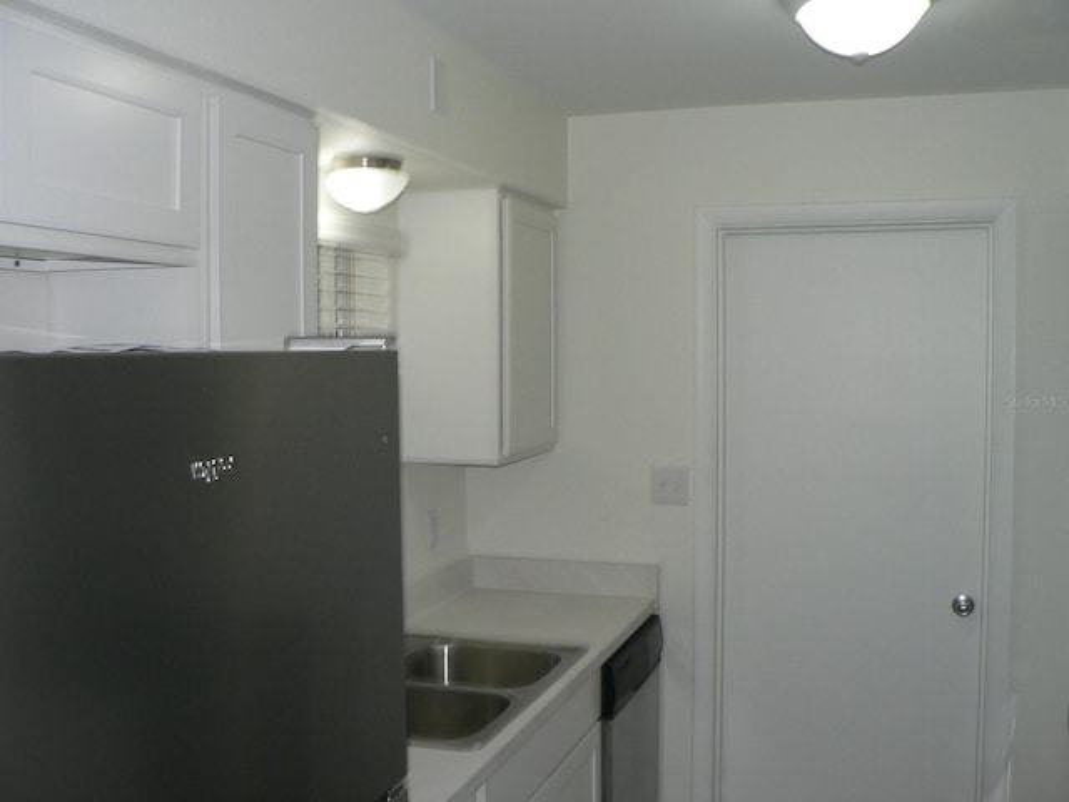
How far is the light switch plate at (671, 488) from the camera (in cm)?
361.3
